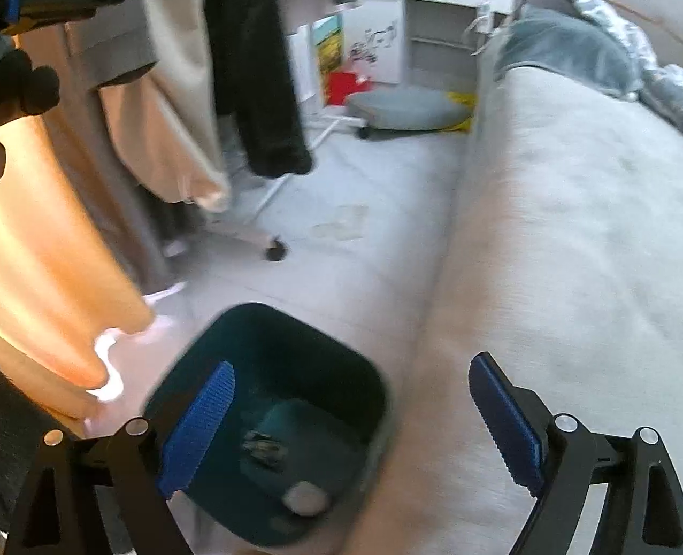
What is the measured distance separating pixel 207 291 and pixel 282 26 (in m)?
0.598

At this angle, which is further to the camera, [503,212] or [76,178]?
[76,178]

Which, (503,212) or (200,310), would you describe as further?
(200,310)

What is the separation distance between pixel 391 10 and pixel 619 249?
144.6cm

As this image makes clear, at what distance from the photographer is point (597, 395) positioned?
0.130 meters

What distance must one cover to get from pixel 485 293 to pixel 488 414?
153 millimetres

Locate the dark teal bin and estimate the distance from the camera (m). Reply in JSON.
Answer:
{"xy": [266, 349], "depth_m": 0.434}

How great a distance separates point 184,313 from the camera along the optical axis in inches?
27.98

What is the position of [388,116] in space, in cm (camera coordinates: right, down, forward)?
(17.0, -58.7, 109.3)

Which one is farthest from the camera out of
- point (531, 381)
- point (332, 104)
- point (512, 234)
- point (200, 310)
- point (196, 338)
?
point (332, 104)

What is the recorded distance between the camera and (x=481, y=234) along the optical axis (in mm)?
312

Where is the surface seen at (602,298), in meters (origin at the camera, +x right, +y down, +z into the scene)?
(0.177, 0.016, 0.171)

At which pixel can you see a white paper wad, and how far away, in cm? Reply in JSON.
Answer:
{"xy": [305, 497], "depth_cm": 42.7}

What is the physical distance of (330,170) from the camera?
103.1 centimetres

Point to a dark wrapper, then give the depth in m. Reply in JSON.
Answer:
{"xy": [263, 448], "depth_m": 0.493}

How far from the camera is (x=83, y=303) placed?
0.539 m

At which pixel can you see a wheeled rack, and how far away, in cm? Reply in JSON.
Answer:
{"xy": [274, 248], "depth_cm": 76.2}

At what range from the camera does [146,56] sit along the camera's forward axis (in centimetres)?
24.0

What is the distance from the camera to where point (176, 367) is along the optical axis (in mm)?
319

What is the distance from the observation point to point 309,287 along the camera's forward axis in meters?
0.740

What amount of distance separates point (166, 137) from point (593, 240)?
0.528m

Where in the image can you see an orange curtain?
(31, 280)
